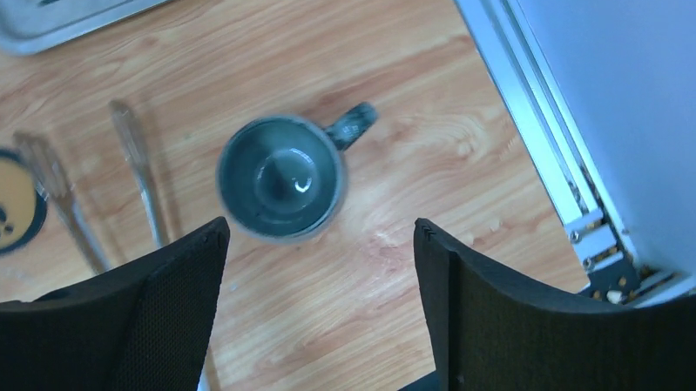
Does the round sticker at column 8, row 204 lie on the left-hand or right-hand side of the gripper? I'm going with left.
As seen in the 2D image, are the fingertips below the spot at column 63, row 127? Yes.
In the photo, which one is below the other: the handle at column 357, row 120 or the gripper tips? In the photo, the gripper tips are below the handle at column 357, row 120.
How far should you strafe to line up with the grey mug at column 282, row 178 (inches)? Best guess: 1.6in left.
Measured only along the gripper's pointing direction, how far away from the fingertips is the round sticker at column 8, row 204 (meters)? 0.101m or so.
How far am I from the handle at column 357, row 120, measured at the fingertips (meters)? The fingertips are 0.122m from the handle at column 357, row 120.
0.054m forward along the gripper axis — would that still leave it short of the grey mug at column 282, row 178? Yes.
